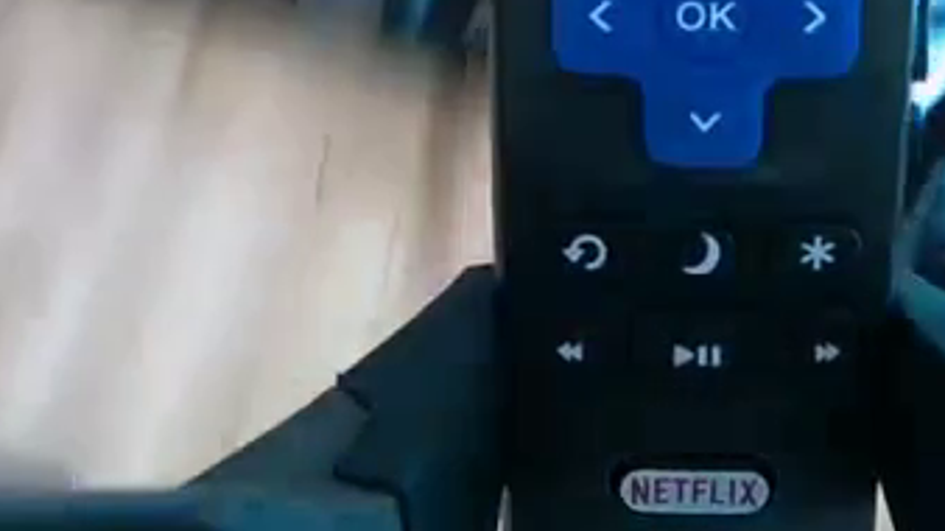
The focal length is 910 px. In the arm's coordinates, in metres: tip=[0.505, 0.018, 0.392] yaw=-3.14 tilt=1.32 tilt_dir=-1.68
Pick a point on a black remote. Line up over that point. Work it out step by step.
Black remote: at (708, 68)
Spot straight below the gripper: (691, 315)
Error right in the image: about -0.016 m
Error up in the image: about -0.007 m (measured parallel to the ground, though from here the point appears above the landing spot)
Image right, in the arm's axes = (cos(yaw), sin(yaw)) = (cos(-3.14), sin(-3.14)) = (-1.000, -0.002)
Image up, in the arm's axes = (-sin(yaw), cos(yaw)) = (0.002, -1.000)
Move = error right * image right + error up * image up = -0.016 * (-1.000, -0.002) + (-0.007) * (0.002, -1.000) = (0.016, 0.007) m
New position = tip + move = (0.505, 0.018) + (0.016, 0.007) = (0.521, 0.025) m
Length of the move = sqrt(0.016^2 + 0.007^2) = 0.017 m
Lined up before moving (within 0.02 m)? 0.017 < 0.02, so yes
